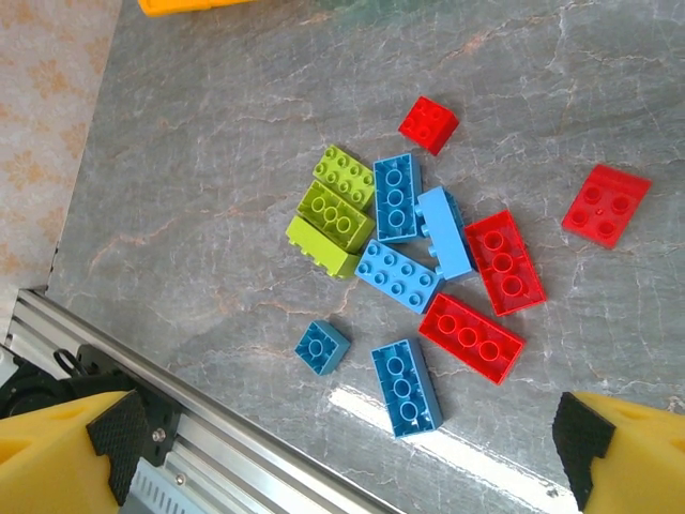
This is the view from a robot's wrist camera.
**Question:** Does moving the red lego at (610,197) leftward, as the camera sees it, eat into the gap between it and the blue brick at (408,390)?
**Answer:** Yes

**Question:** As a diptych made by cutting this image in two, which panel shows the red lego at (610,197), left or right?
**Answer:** Right

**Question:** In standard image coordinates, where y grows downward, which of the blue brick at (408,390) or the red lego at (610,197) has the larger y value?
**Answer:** The blue brick

